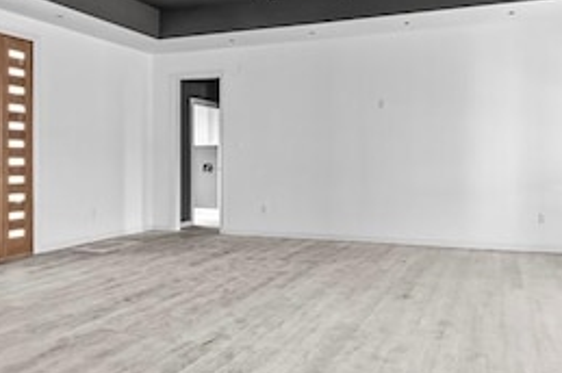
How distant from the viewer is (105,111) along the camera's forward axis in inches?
284

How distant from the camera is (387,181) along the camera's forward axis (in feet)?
21.3

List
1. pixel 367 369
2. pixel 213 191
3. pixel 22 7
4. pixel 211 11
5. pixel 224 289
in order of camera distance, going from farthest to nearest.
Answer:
pixel 213 191, pixel 211 11, pixel 22 7, pixel 224 289, pixel 367 369

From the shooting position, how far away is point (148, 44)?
7234 mm

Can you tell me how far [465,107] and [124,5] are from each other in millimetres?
4261

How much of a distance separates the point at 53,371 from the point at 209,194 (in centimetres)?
772

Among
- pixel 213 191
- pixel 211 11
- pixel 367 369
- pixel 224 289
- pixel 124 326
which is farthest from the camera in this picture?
pixel 213 191

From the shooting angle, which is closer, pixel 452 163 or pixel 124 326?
pixel 124 326

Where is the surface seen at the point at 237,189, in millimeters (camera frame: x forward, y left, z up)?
(7494, 551, -13)

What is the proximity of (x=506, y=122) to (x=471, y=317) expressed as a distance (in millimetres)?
3123

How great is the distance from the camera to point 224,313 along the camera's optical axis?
376 cm

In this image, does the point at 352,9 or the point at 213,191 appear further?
the point at 213,191

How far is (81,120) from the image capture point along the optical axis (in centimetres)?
689

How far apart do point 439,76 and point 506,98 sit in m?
0.84

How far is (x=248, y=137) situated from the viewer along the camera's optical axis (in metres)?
7.38

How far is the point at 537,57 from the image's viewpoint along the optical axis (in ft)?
18.2

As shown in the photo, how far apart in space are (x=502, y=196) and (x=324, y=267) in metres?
2.36

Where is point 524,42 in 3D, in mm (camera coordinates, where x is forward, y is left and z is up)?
(5592, -2840, 1681)

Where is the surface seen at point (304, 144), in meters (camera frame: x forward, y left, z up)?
(7.02, -0.38, 0.60)

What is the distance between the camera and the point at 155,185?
8102 millimetres

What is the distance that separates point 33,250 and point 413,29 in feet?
17.0

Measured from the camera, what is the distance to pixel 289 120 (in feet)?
23.3

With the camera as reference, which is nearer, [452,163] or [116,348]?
[116,348]
